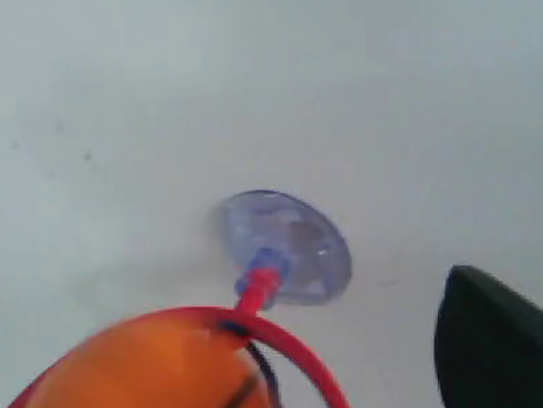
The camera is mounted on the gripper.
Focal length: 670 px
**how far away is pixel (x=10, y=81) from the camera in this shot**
19.9 centimetres

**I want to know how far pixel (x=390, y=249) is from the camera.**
18.0 centimetres

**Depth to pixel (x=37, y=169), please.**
21.9 centimetres

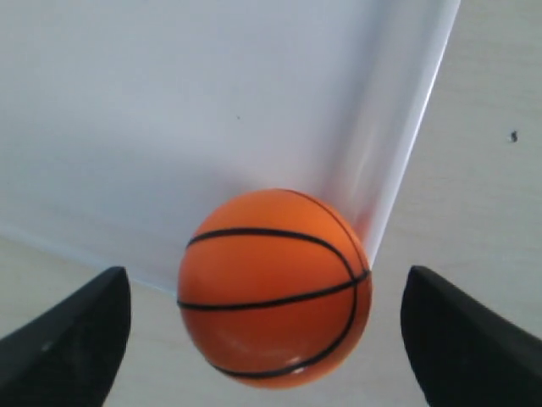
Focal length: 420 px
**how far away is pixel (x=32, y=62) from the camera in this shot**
17.8 centimetres

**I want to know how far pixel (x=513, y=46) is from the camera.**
13.4 centimetres

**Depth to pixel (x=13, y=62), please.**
18.0 centimetres

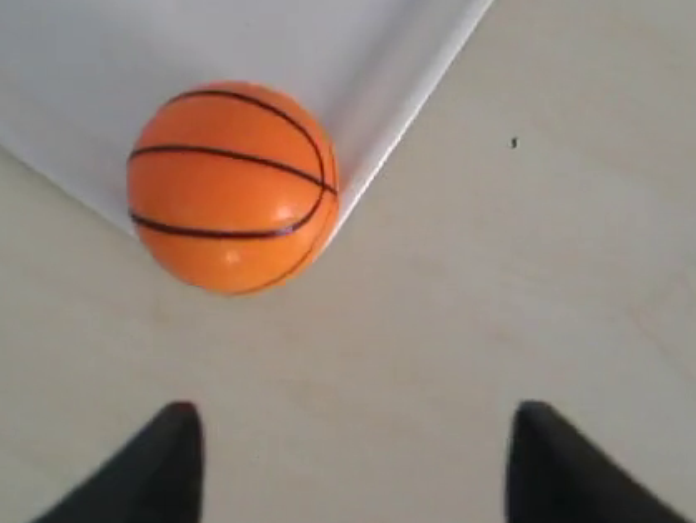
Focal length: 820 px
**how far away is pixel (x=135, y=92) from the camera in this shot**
27.0 centimetres

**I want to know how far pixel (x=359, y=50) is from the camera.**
26.6 centimetres

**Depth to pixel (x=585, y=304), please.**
25.9 centimetres

